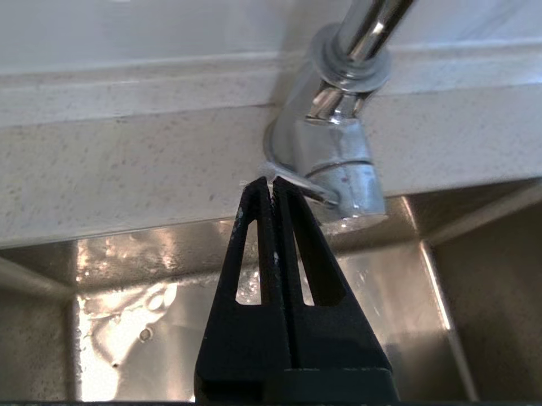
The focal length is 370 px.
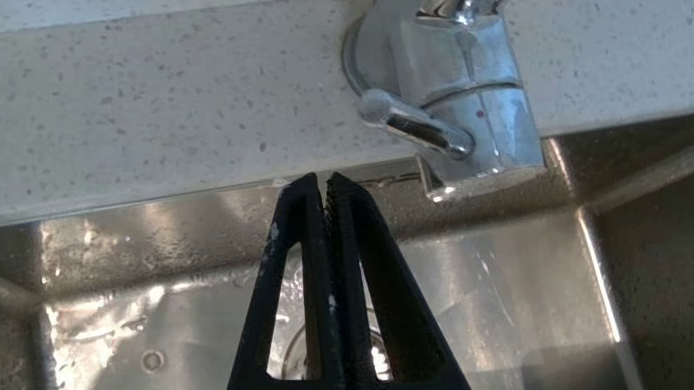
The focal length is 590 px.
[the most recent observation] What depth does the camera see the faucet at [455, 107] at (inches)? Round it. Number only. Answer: 9
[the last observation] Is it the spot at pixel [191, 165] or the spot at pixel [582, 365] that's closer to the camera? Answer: spot at pixel [191, 165]
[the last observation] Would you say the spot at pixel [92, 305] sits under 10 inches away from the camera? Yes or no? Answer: No
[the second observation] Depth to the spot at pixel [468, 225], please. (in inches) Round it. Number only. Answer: 19
